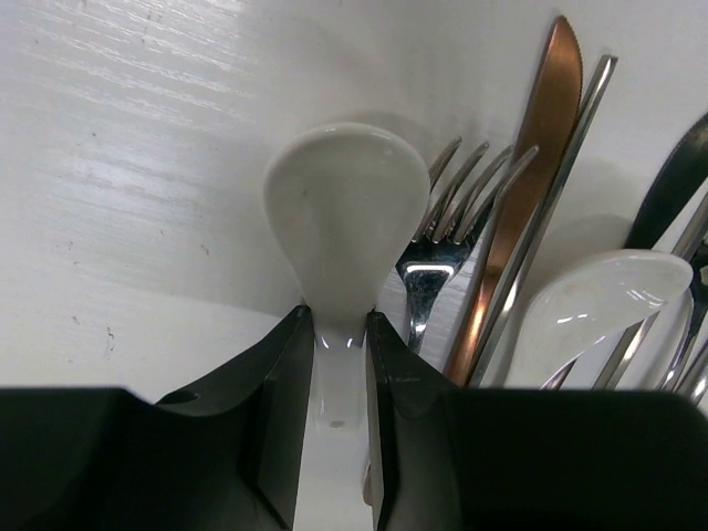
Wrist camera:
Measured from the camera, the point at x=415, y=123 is 11.9 cm away.
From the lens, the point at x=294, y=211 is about 12.5 cm away.
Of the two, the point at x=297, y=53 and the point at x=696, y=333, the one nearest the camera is the point at x=297, y=53.
